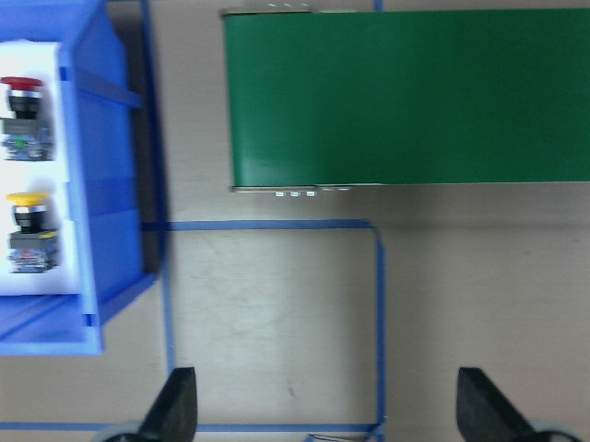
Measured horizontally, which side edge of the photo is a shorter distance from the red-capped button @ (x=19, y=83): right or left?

left

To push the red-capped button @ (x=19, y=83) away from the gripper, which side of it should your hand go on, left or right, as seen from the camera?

right

